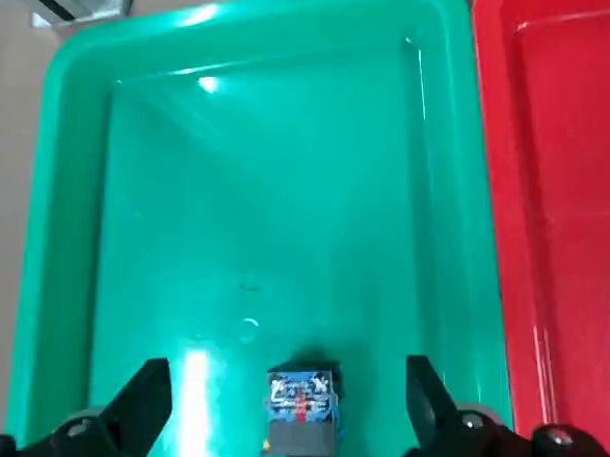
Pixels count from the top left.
offset from gripper axis to the green tray @ (105, 238) (inches; use signs: + is left and up): 5.1, 1.2
L/R offset from the jaws to the red tray @ (573, 177) (inches; positive means left): -5.7
wrist image vertical delta from the gripper axis to the red tray @ (573, 177) (inches; positive means up): 2.8
